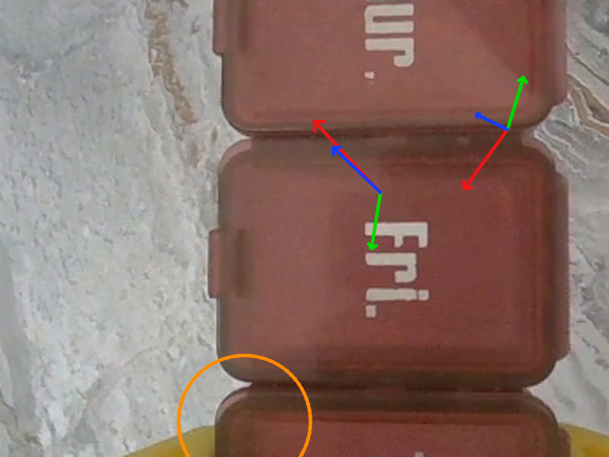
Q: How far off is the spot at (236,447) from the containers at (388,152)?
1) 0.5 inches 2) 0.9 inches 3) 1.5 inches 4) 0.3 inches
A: 3
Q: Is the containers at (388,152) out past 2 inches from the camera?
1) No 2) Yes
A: 2
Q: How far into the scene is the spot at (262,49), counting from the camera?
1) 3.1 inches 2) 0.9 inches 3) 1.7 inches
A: 1
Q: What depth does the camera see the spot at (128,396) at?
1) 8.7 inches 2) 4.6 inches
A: 1
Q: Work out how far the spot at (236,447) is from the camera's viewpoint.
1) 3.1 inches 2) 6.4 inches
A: 1
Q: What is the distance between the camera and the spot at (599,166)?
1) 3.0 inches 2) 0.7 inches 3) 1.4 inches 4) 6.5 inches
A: 4
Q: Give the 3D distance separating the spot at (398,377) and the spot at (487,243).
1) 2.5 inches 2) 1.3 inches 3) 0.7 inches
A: 3
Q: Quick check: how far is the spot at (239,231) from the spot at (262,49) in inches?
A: 0.8 inches
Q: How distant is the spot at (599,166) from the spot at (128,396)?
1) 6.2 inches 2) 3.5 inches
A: 1
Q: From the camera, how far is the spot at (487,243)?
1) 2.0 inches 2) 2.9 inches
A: 2
